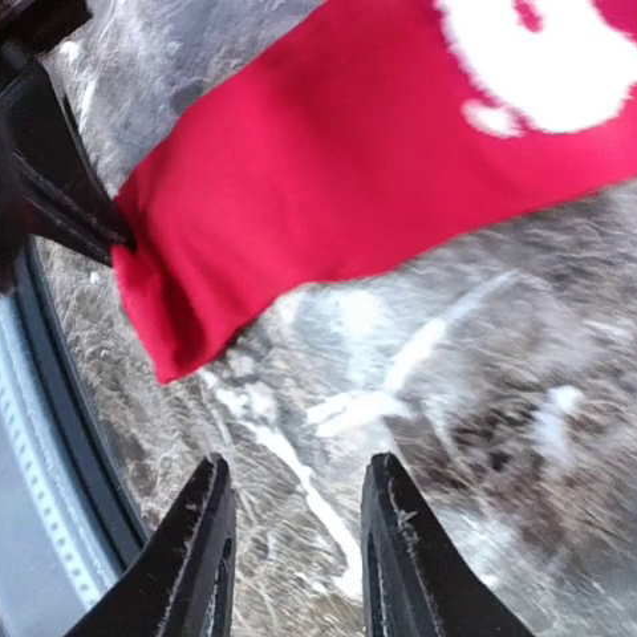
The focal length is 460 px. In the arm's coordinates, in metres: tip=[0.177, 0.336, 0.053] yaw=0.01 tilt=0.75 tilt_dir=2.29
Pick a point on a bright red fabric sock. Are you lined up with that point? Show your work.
Bright red fabric sock: pixel (364, 145)
Where the gripper would land, going straight down: (387, 424)
Offset right in the image ≈ -0.003 m
Offset up in the image ≈ 0.072 m
Image right, in the arm's axes = (cos(yaw), sin(yaw)) = (cos(0.01), sin(0.01)) = (1.000, 0.010)
Image up, in the arm's axes = (-sin(yaw), cos(yaw)) = (-0.010, 1.000)
Move = offset right × image right + offset up × image up = -0.003 × (1.000, 0.010) + 0.072 × (-0.010, 1.000) = (-0.004, 0.072) m
New position = tip + move = (0.177, 0.336) + (-0.004, 0.072) = (0.173, 0.408) m
Length of the move = √((-0.004)² + 0.072²) = 0.072 m
Lined up (within 0.02 m)? 0.072 ≥ 0.02, so no
